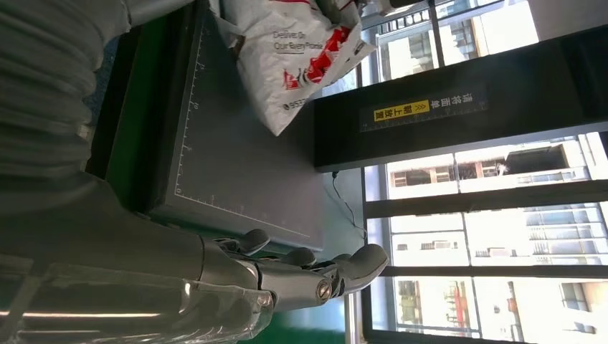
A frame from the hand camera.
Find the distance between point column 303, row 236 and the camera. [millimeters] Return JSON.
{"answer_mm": 514}
